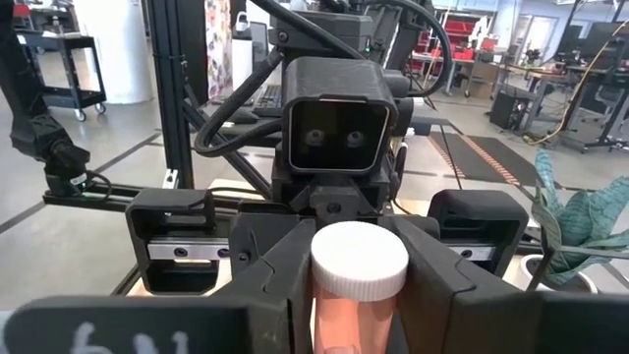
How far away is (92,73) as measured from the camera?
3.455 m

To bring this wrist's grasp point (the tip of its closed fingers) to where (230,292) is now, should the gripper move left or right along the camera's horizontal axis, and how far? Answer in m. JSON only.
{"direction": "left", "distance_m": 0.027}

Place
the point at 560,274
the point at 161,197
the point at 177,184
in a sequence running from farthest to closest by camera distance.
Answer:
the point at 177,184
the point at 560,274
the point at 161,197

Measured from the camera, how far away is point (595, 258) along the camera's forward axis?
410mm

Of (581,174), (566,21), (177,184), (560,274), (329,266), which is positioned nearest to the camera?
(329,266)

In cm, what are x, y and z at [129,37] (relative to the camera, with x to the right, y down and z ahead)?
(-206.7, -153.2, 343.0)

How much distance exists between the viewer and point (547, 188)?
1.463 feet

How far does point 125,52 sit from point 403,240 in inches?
167.28

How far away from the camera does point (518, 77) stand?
477.5 centimetres

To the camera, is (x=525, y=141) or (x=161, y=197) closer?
(x=161, y=197)

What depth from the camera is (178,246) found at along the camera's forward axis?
0.150m

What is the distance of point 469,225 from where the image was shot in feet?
0.534

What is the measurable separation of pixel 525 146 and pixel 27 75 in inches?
184.56

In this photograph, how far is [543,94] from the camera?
4.382 metres

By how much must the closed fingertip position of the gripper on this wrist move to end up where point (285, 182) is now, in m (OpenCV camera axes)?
(-0.026, -0.017, 0.042)

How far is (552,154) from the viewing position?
3.821 m

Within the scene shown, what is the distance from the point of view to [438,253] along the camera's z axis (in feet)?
0.254

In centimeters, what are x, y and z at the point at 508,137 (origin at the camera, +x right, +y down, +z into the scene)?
(255.3, -56.1, 426.9)

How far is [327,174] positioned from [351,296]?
8.0 centimetres

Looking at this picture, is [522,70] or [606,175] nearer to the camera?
[606,175]

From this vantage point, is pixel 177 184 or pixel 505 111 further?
pixel 505 111

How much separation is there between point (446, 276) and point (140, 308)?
0.056m

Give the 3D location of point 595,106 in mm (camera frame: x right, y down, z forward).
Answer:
(3561, -931, 4072)

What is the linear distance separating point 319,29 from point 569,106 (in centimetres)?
523.6

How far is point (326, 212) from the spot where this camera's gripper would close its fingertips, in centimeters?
4.0

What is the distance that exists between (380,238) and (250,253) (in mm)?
66

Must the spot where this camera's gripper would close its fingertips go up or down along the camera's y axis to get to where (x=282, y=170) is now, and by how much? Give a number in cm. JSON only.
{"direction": "up", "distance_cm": 2.2}
